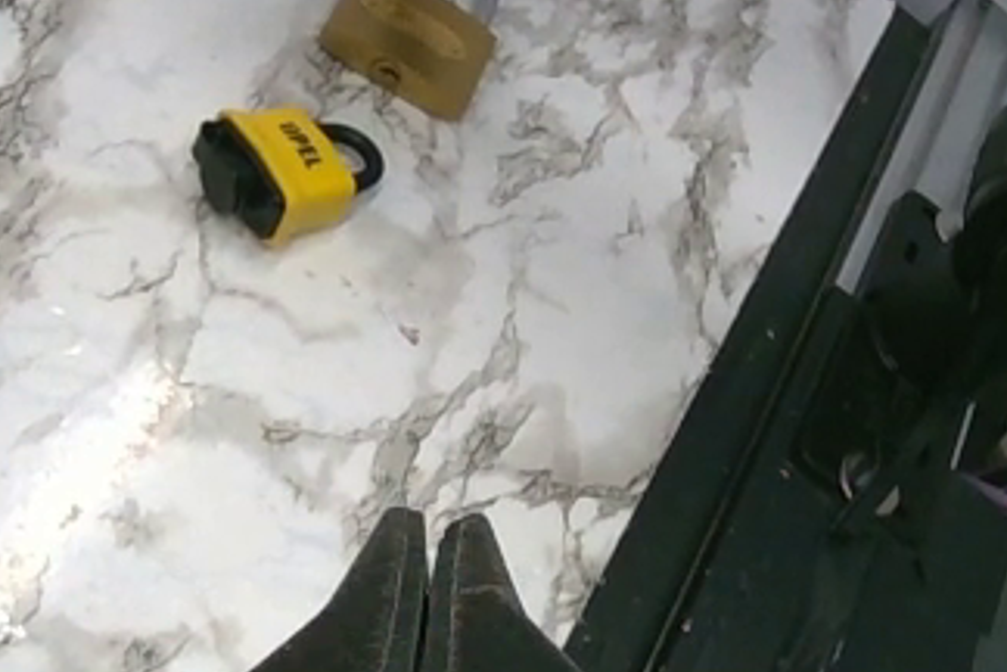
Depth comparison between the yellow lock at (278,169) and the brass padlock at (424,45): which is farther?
the brass padlock
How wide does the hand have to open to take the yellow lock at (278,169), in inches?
about 1.9 inches
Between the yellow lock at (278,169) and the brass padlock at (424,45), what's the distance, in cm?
about 11.3 centimeters
